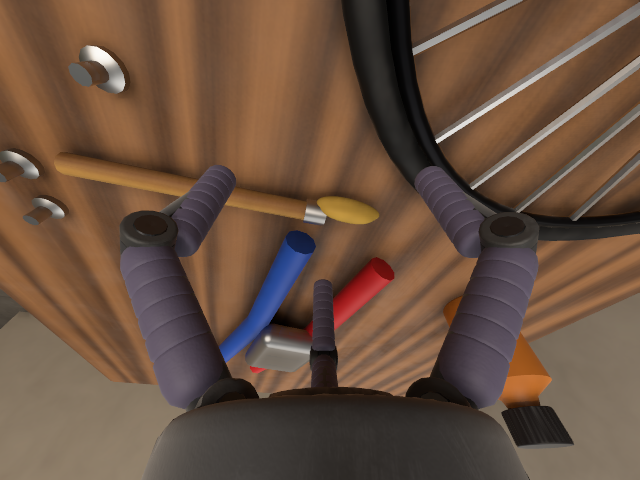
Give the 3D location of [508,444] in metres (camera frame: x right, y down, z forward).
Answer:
(0.033, 0.036, 0.040)

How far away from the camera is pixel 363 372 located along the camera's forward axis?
0.49 metres

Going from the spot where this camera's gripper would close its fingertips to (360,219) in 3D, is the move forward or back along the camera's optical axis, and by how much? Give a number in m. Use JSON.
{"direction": "forward", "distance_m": 0.049}

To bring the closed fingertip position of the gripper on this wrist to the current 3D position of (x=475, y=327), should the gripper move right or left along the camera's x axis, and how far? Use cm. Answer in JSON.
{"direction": "right", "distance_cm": 3.6}

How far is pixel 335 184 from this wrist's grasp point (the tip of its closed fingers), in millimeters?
63

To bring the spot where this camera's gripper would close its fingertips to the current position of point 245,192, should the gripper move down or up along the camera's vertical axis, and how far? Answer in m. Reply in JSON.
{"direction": "up", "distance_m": 0.027}

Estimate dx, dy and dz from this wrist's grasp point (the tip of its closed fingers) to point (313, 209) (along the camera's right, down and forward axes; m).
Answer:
(-0.008, -0.015, 0.050)

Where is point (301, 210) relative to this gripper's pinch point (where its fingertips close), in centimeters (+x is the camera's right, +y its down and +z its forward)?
(-1.7, -1.4, 5.0)

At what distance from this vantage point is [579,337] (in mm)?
1318

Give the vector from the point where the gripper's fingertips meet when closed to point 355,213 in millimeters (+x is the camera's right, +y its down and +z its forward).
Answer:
(25, -11, 48)

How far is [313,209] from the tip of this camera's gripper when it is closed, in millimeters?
52

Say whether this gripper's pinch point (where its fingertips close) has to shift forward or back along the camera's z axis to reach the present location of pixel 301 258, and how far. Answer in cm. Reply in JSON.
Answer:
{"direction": "forward", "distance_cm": 6.9}

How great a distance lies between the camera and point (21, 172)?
0.16 m

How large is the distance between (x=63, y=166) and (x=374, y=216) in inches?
8.89

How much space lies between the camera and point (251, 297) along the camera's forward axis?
0.29m

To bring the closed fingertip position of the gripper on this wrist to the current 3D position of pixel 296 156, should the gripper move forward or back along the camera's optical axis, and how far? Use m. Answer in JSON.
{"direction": "forward", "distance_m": 0.036}

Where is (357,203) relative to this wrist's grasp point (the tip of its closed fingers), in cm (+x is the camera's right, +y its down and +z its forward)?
(2.8, -2.0, 5.1)

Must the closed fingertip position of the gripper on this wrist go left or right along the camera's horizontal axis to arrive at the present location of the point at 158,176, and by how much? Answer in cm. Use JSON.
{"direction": "left", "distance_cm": 12.0}
